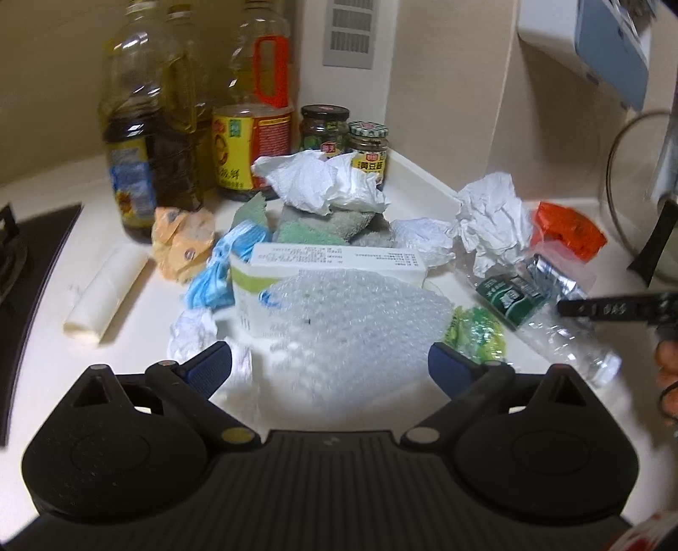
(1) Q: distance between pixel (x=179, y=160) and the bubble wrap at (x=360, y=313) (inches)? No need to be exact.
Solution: 10 in
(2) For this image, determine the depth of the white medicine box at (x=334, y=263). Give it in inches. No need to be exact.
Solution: 8 in
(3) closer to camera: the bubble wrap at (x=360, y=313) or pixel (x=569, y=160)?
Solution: the bubble wrap at (x=360, y=313)
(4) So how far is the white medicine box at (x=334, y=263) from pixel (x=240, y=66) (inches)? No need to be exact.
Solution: 11 in
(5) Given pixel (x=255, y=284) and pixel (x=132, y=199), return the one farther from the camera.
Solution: pixel (x=132, y=199)
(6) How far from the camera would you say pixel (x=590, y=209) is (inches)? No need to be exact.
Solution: 18 in
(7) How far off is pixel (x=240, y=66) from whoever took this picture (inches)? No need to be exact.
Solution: 12 in
